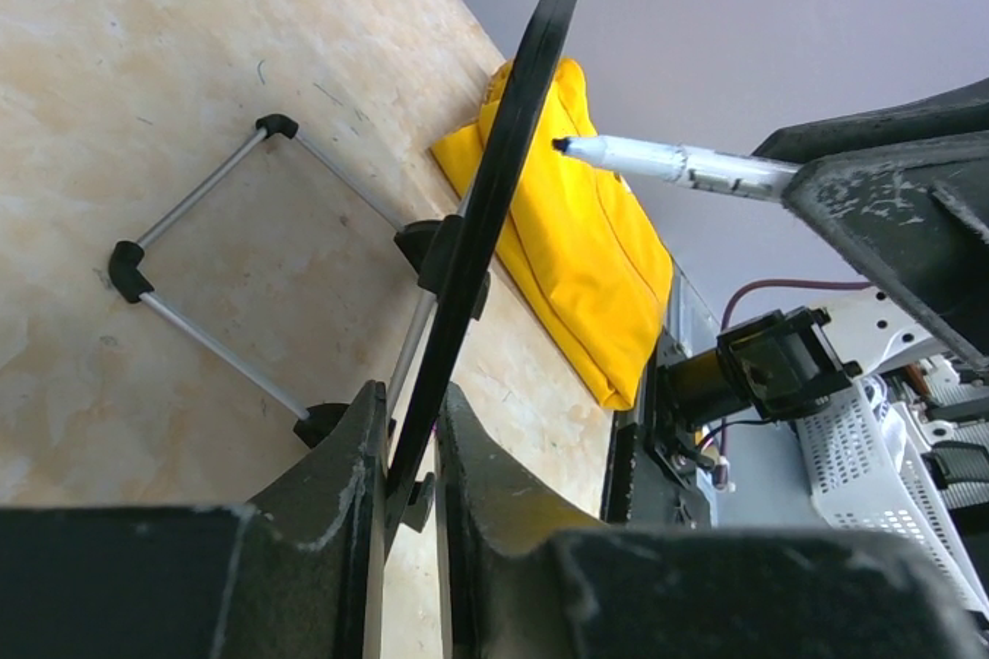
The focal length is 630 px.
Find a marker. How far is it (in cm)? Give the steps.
Pixel: (707, 170)
Edges: (552, 143), (788, 183)
Span in the image = sqrt((788 - 552)^2 + (183 - 143)^2) = 239 px
Real span ≈ 6.0 cm
Distance from the camera = focal length * real span / span in the image = 630 * 6.0 / 239 = 15.8 cm
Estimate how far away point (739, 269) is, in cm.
82.7
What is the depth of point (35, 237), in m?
0.228
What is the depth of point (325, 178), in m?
0.372
